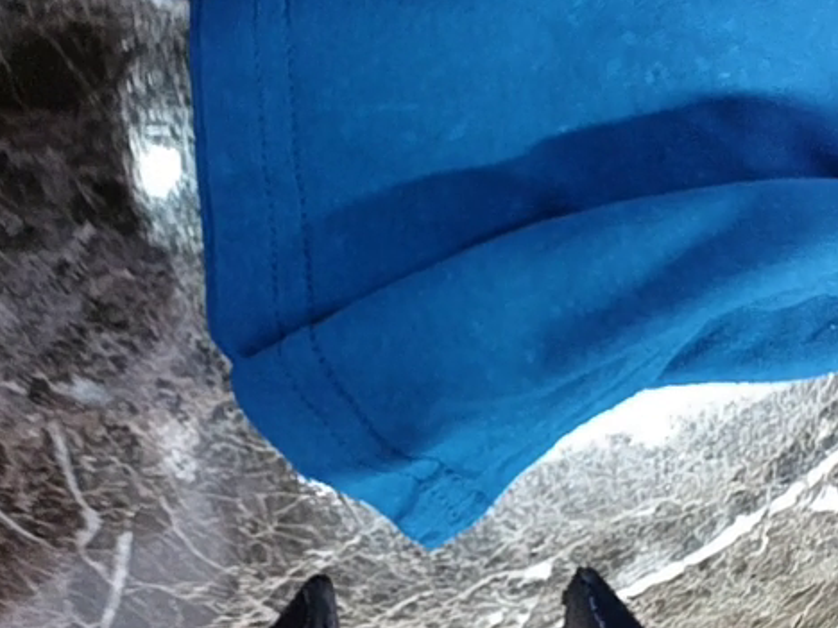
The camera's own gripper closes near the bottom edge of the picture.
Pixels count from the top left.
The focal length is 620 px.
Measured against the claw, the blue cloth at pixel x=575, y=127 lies right.
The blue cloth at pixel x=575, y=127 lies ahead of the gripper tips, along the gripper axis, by 5.8 cm.
